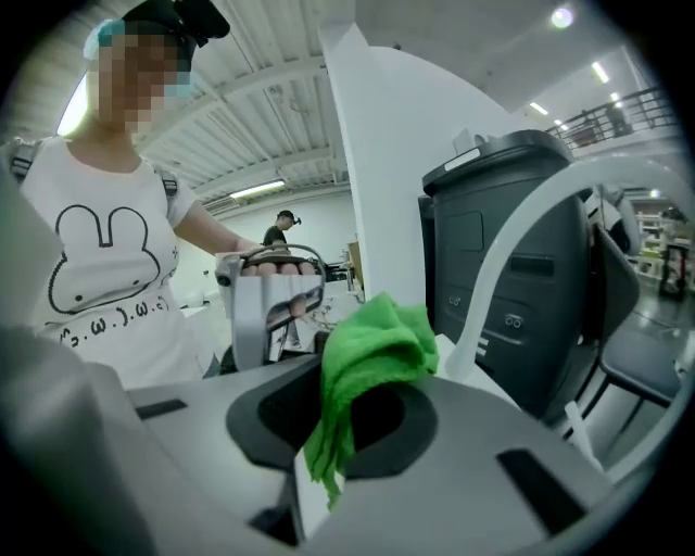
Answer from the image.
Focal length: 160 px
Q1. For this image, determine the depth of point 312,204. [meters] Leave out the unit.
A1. 3.5

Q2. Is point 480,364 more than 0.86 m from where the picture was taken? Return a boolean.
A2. false

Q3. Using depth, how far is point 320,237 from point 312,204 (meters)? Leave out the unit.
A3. 0.8

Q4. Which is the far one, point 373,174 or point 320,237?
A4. point 320,237

